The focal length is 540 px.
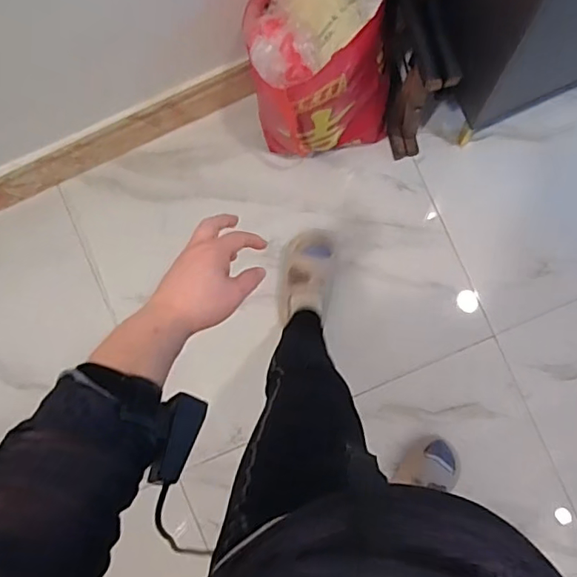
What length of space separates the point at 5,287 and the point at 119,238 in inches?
12.76

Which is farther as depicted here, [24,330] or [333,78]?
[24,330]

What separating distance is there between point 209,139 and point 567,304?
0.967 meters

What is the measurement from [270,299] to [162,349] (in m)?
0.869

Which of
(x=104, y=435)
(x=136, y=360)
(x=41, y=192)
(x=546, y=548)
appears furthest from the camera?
(x=41, y=192)

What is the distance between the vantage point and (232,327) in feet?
4.145

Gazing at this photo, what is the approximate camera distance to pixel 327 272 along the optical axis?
1201 mm

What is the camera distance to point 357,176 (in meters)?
1.296

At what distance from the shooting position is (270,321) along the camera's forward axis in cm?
129.2

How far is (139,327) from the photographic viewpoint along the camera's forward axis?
1.426ft

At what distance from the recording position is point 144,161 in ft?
4.543

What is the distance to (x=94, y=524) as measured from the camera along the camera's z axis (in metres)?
0.344

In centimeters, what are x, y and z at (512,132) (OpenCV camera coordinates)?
(54.7, -38.0, 128.3)

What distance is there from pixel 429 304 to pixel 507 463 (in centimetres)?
42.0

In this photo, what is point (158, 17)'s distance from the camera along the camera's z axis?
1.201 m

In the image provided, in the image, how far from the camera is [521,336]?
125.0 cm

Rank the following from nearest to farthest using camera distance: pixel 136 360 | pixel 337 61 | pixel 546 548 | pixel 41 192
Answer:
pixel 136 360 → pixel 337 61 → pixel 546 548 → pixel 41 192

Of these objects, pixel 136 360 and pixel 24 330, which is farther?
pixel 24 330

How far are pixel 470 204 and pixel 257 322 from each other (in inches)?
23.80

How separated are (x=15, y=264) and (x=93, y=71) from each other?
553 millimetres

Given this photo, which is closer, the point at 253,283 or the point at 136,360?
the point at 136,360

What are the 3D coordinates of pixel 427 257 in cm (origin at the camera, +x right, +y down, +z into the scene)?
(33.7, -7.6, 128.7)

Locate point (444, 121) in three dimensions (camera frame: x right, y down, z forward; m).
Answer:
(0.380, -0.406, 1.286)
